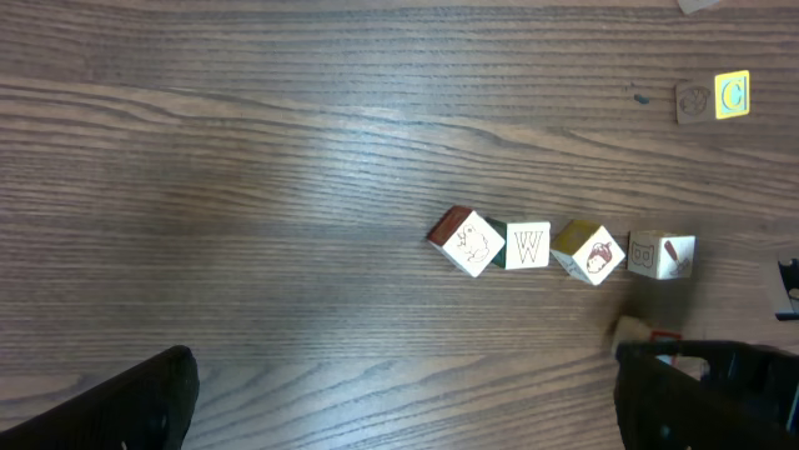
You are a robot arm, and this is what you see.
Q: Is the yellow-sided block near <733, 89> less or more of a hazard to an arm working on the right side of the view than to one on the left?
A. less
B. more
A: B. more
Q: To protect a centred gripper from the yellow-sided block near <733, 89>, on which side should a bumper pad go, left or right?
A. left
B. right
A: B. right
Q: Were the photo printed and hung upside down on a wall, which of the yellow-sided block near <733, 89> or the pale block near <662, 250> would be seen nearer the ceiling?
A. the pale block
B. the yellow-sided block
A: A. the pale block
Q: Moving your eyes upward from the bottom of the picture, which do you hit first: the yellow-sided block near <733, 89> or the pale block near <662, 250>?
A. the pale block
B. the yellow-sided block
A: A. the pale block
